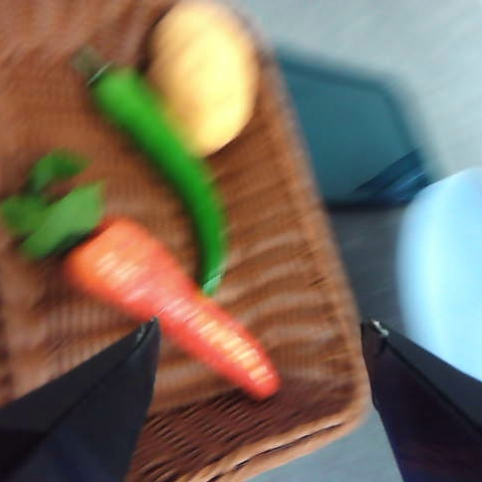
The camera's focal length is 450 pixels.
<question>In the gripper's frame of reference, is the long green vegetable up or down from the jaws' axis, and how much?</question>
<answer>Up by 20mm</answer>
<question>What's the fingertip-to-target distance if the target is the wicker basket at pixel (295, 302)?</question>
<answer>166mm</answer>
<question>What side-to-side motion aligns the claw with the carrot?</question>
<answer>Left by 50mm</answer>
<question>Should the hand be moved left or right to match up with the long green vegetable?</question>
<answer>Left</answer>
<question>The long green vegetable: how far in front of the fingers, along the direction the hand points?</question>
<answer>162mm</answer>
<question>I'd like the distance from the camera to the carrot.</question>
<answer>249mm</answer>
